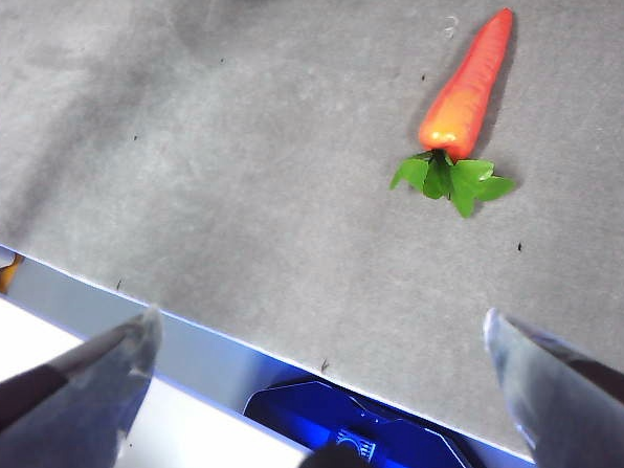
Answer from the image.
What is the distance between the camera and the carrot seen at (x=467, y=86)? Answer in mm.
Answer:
351 mm.
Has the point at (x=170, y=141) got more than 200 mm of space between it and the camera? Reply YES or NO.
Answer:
YES.
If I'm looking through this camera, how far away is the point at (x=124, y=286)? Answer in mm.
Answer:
447 mm.
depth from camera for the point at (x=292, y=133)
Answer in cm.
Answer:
43.0 cm.
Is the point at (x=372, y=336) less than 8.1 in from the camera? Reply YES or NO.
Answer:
NO.
